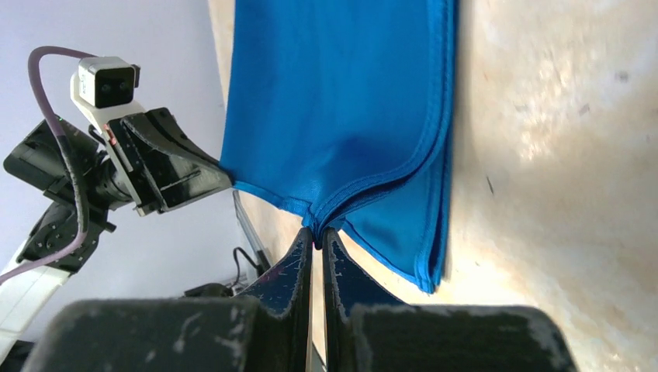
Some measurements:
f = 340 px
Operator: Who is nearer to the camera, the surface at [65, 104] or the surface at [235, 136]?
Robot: the surface at [235, 136]
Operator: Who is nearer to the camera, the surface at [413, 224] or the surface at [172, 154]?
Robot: the surface at [413, 224]
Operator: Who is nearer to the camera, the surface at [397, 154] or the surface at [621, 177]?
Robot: the surface at [621, 177]
